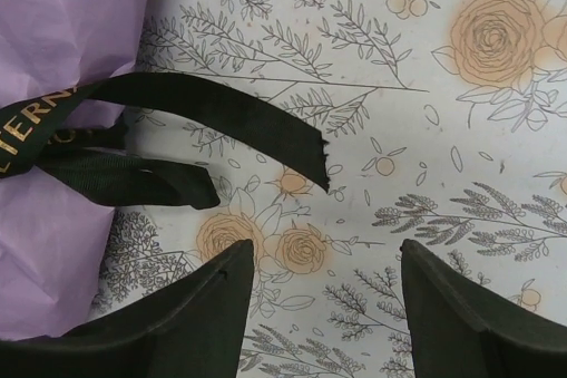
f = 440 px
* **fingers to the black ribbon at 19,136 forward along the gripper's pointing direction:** 4.2 centimeters.
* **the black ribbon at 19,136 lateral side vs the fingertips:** Left.
